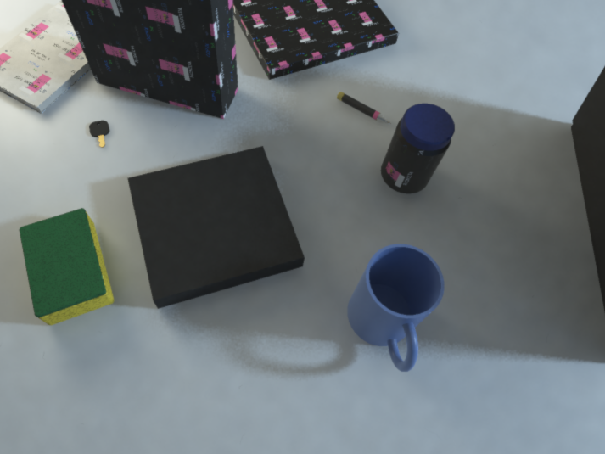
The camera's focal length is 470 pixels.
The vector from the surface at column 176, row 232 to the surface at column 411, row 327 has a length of 27 cm.
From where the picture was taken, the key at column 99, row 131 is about 62 cm away.
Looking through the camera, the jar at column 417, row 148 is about 53 cm away.
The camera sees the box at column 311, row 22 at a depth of 71 cm.
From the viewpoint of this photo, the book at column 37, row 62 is 65 cm away.
